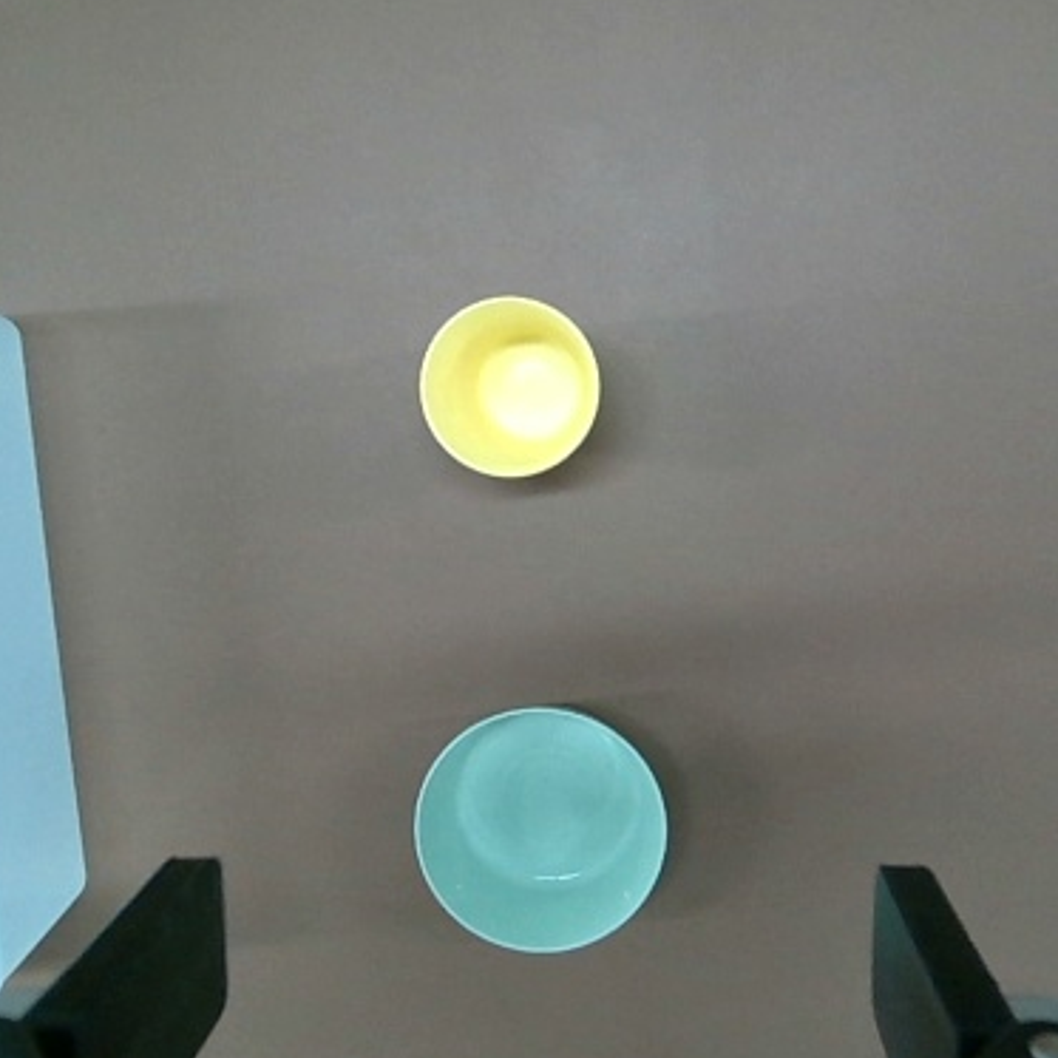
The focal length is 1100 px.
Prompt: Planning a pinch grasp on the pale teal-green bowl: how wide is it?
Options: 63mm | 122mm | 33mm | 17mm
Response: 122mm

Prompt: What is the Euclidean distance between the yellow cup at <511, 384> and the pale teal-green bowl at <543, 809>?
Options: 219mm | 434mm
Response: 219mm

